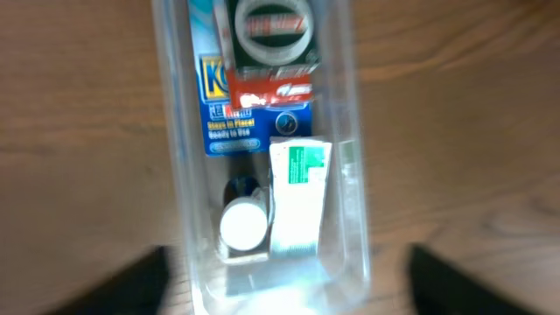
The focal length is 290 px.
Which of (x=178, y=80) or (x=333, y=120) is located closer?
(x=178, y=80)

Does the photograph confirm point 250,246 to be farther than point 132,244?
No

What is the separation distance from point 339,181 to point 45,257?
11.76 inches

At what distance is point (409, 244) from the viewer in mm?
331

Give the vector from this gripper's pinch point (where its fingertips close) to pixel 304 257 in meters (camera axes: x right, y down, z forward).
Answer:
(0.024, 0.064, 0.185)

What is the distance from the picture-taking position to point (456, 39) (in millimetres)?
328

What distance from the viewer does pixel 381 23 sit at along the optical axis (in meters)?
0.312

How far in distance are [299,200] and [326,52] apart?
16.3 cm

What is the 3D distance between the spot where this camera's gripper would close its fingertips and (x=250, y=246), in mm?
97

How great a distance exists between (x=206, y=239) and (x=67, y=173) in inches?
5.74

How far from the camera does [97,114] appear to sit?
0.269 m

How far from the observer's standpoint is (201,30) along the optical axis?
0.250m

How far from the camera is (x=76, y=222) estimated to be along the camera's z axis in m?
0.270

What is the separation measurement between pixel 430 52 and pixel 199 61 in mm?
256

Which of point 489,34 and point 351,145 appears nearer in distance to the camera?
point 351,145

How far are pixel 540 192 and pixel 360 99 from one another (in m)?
0.269

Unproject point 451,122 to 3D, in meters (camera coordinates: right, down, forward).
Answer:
(0.200, -0.043, 0.332)

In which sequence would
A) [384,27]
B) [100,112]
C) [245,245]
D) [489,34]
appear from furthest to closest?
[489,34] > [384,27] > [100,112] > [245,245]

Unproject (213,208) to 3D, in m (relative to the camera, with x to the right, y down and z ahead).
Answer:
(-0.070, 0.051, 0.291)

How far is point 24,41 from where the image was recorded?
0.842 ft

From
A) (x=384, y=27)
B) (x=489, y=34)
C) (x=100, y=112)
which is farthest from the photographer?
(x=489, y=34)

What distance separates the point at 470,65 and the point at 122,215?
418mm

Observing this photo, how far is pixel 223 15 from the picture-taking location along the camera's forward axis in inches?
8.70

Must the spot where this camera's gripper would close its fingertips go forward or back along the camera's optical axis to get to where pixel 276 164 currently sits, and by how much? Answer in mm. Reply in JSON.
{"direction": "forward", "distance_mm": 145}

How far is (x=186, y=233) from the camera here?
28.8 centimetres

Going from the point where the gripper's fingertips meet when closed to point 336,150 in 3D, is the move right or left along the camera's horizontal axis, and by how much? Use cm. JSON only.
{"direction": "right", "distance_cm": 6.2}

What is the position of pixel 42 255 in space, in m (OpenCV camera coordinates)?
(-0.226, 0.092, 0.267)
